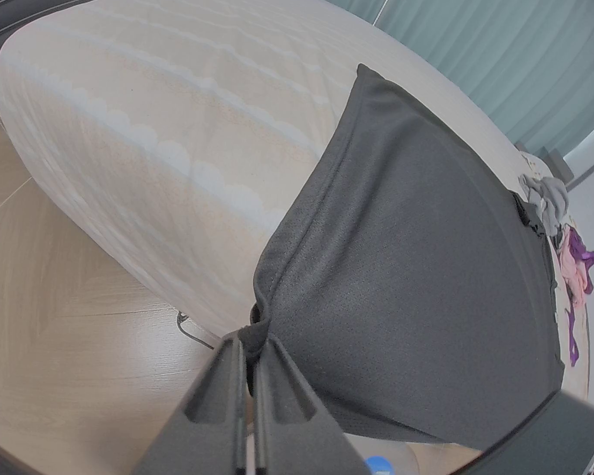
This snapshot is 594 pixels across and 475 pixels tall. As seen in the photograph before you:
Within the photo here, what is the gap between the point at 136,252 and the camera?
0.709 feet

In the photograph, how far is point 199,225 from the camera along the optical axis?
13.4 cm

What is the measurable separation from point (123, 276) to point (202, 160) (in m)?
0.46

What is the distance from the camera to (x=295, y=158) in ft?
0.52

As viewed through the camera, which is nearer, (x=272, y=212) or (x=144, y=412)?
(x=272, y=212)

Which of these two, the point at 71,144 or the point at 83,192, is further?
the point at 83,192

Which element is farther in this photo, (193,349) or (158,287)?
(193,349)

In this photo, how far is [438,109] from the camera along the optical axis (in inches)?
16.39

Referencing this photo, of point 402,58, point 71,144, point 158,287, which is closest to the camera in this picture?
point 71,144

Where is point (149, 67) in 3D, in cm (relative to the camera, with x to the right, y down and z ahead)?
(-12.5, -15.2, 13.8)

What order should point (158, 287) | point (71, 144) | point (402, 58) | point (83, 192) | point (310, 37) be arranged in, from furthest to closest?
point (402, 58), point (310, 37), point (158, 287), point (83, 192), point (71, 144)

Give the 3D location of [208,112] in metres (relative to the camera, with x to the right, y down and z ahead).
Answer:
(-0.063, -0.094, 0.144)

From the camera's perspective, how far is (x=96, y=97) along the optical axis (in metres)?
0.11

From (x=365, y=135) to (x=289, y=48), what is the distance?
7.36 inches

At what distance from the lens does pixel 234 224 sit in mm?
132

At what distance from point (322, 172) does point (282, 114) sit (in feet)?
0.22

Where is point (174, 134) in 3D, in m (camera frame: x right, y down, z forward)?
(-0.081, -0.070, 0.127)

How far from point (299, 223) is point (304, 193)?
2.4 cm

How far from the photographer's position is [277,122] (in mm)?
168

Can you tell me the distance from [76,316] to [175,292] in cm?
34.6

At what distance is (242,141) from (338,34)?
0.52m

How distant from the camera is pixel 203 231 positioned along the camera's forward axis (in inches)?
5.34

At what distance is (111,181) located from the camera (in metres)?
0.14
